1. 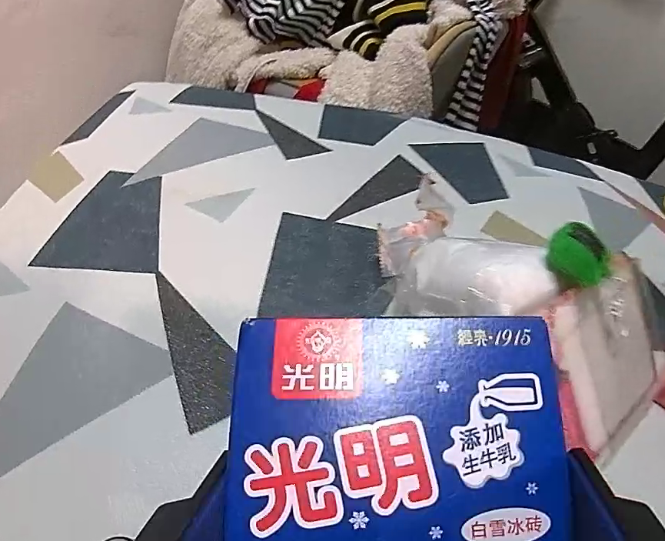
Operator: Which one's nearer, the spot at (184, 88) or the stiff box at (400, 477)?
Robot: The stiff box at (400, 477)
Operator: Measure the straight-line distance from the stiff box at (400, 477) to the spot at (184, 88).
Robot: 60.4 centimetres
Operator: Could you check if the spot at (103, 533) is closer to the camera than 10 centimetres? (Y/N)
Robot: N
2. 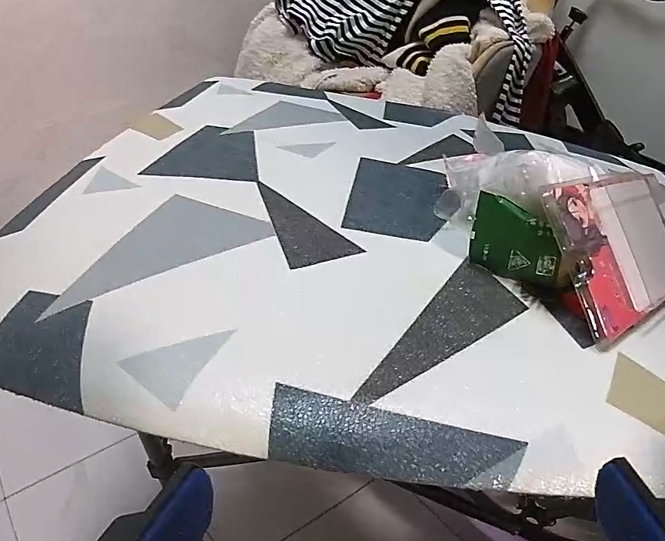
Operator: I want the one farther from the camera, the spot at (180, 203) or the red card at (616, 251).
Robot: The spot at (180, 203)
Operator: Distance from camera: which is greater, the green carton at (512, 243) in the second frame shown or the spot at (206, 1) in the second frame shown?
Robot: The spot at (206, 1) in the second frame shown
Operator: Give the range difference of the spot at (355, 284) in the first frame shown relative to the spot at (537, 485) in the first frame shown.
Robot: 23.9 centimetres
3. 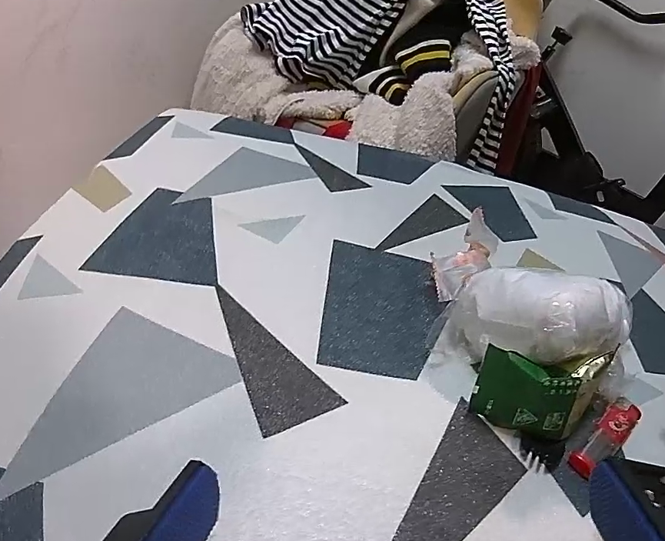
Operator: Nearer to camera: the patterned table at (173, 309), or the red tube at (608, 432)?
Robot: The red tube
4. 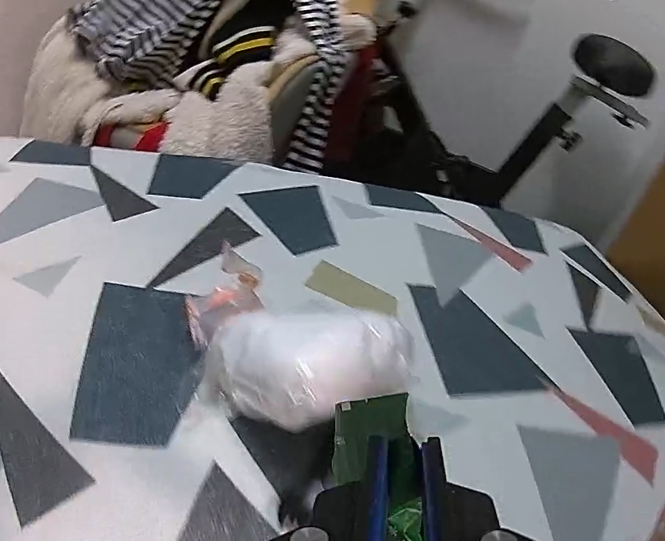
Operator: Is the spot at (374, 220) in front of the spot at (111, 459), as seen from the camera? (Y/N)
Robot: N
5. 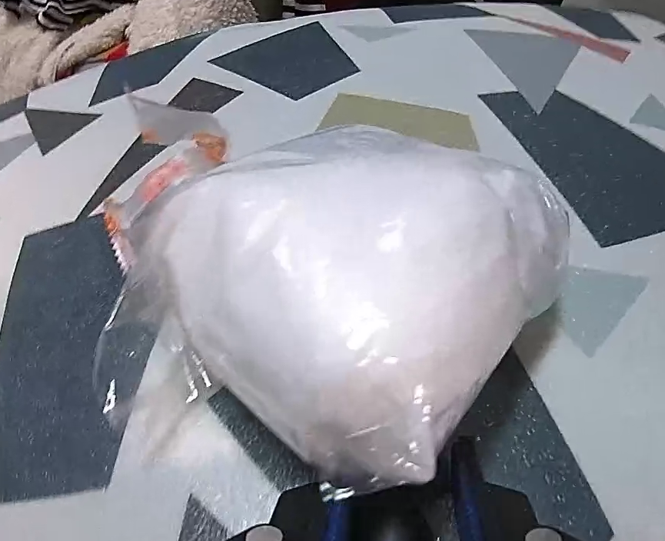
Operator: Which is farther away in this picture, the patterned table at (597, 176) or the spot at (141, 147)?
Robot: The spot at (141, 147)
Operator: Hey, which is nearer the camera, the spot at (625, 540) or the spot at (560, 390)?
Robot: The spot at (625, 540)
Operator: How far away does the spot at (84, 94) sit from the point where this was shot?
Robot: 34.8 centimetres
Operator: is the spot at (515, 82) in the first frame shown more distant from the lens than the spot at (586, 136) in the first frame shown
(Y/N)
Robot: Y
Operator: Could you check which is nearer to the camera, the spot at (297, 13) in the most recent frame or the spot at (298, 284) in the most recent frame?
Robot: The spot at (298, 284) in the most recent frame
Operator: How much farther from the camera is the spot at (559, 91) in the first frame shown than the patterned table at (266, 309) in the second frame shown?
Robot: 78.0 centimetres
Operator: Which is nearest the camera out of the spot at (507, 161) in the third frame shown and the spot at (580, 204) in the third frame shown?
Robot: The spot at (580, 204) in the third frame shown
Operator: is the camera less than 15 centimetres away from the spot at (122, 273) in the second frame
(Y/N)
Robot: N
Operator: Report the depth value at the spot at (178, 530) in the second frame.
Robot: 8.6 centimetres
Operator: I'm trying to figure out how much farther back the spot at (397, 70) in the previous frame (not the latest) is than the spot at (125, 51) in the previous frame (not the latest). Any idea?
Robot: 40.4 centimetres
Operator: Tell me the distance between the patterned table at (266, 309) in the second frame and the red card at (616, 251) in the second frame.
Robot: 22.7 centimetres
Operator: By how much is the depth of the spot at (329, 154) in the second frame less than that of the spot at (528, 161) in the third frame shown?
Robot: 72.9 centimetres
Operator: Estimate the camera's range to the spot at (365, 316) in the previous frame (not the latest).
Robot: 28.4 centimetres
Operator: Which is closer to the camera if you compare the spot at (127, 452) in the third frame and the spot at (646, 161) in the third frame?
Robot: The spot at (127, 452) in the third frame
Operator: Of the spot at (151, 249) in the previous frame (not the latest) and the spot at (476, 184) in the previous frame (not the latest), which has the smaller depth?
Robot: The spot at (151, 249) in the previous frame (not the latest)
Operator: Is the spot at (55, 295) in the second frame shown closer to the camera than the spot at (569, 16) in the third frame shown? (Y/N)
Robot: Y
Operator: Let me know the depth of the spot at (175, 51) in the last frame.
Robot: 38.0 centimetres
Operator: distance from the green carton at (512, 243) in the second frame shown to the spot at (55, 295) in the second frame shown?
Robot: 29.1 centimetres
